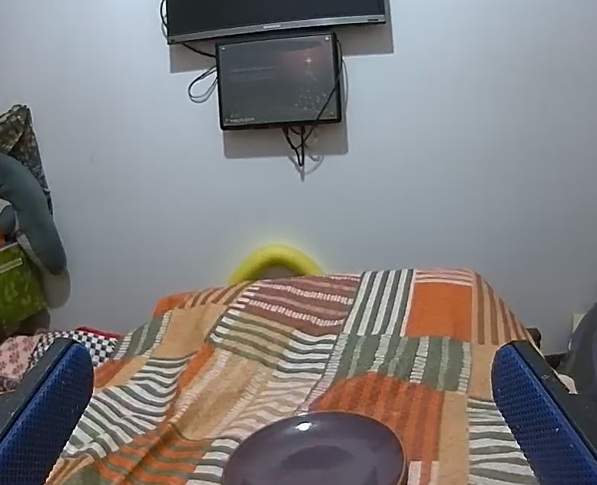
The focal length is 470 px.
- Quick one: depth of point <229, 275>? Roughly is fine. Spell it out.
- One hundred sixty-seven centimetres.
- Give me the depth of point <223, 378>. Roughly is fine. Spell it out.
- Sixty-seven centimetres.
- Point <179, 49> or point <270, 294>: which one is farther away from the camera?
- Point <179, 49>.
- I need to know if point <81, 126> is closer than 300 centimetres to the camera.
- Yep.
